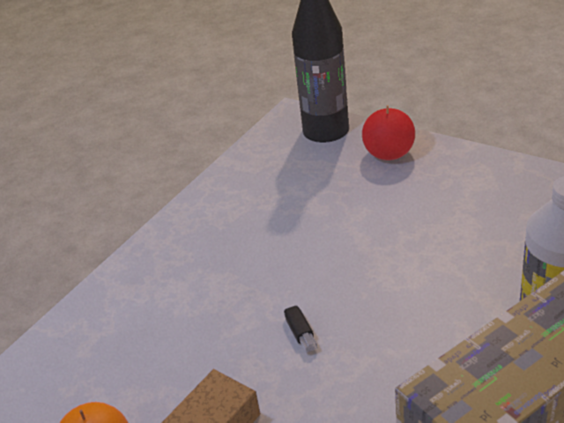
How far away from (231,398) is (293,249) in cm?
22.9

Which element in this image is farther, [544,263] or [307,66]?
[307,66]

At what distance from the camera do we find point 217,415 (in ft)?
2.246

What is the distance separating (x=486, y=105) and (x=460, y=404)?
72.24 inches

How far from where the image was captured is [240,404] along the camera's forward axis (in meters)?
0.691

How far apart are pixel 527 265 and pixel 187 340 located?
323 mm

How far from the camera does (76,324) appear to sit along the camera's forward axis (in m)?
0.833

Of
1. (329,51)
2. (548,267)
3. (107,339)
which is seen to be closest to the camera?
(548,267)

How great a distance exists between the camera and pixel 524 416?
0.447 meters

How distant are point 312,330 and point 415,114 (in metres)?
1.508

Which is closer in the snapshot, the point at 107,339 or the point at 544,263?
the point at 544,263

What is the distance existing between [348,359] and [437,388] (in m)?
0.295

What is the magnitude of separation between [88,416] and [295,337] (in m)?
0.208

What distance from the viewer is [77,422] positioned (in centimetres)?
66.2

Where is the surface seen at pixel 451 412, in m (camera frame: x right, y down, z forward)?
(0.092, 0.110, 0.453)

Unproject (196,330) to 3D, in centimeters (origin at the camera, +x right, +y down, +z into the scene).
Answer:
(-8.4, 11.6, 80.8)

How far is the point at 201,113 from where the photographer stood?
2.327 m

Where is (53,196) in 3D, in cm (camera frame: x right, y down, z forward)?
(-57.9, -3.7, 208.9)

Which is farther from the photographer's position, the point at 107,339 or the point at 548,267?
the point at 107,339

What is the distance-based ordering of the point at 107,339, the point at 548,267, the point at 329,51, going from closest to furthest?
the point at 548,267, the point at 107,339, the point at 329,51

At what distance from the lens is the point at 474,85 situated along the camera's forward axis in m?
2.282

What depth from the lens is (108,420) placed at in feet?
2.184

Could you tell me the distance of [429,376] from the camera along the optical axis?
474 mm
